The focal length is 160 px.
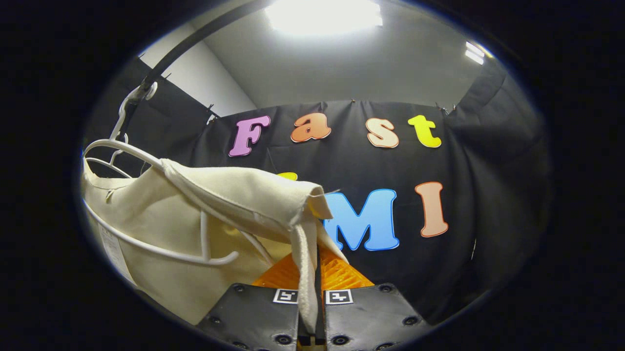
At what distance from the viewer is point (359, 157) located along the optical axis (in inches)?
28.28

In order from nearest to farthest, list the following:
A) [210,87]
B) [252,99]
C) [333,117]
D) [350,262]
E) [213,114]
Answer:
[350,262], [333,117], [213,114], [210,87], [252,99]

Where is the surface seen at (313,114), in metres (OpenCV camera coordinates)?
(0.000, -0.459, 0.904)

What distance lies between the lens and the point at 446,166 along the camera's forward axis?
1.922ft

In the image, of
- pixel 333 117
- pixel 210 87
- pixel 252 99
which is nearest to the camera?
pixel 333 117

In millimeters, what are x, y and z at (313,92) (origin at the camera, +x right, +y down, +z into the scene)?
(-1, -1368, 1875)

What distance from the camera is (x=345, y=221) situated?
1.998 feet

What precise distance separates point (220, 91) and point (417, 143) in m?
2.169

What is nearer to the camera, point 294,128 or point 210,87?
point 294,128

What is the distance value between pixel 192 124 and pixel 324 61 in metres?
1.622

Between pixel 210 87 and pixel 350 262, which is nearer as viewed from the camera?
pixel 350 262

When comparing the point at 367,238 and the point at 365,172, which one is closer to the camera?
the point at 367,238

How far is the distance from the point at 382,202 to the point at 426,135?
0.525m

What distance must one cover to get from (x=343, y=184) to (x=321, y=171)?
0.128 meters

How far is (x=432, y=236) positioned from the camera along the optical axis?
493 millimetres

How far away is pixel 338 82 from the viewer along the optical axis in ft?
5.466

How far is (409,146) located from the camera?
0.685 metres

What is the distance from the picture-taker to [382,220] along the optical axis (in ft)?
1.902

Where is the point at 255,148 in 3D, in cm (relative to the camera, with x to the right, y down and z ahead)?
(-33.3, -19.8, 83.8)

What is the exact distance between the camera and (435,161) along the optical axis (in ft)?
2.021

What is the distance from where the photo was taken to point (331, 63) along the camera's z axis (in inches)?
54.02

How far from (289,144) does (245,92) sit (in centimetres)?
188.5

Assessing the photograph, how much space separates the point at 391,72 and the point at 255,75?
5.909 feet
